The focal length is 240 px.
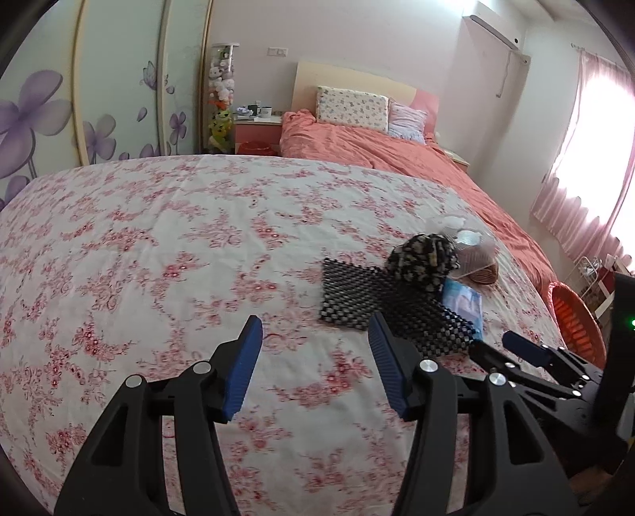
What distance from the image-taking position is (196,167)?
370 mm

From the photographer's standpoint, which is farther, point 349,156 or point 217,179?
point 349,156

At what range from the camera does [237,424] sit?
0.123 meters

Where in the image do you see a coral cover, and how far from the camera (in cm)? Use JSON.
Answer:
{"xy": [397, 158], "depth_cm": 151.1}

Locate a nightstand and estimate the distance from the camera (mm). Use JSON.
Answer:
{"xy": [258, 131], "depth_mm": 1807}

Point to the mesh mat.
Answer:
[377, 301]

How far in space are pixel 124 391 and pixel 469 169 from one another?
3531 mm

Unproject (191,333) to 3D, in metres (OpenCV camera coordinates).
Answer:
(-0.095, 0.056, 0.164)

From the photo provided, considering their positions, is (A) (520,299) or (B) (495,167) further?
(B) (495,167)

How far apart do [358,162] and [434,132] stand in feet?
5.411

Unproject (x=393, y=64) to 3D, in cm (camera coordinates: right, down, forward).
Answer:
(76.3, -191.1, 174.3)

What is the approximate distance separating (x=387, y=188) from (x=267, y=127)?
1.761 m

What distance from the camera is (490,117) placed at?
209.7 centimetres

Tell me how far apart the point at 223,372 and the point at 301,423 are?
0.090m

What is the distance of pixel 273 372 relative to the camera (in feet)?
0.510

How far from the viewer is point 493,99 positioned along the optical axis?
75.45 inches

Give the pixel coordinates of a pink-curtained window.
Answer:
(587, 167)

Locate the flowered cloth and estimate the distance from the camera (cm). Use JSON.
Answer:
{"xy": [424, 261], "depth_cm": 20.3}

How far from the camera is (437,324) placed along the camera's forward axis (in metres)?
0.189

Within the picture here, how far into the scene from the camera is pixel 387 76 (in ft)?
6.021

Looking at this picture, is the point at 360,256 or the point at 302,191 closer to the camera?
the point at 360,256

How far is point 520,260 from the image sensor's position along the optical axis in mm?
822
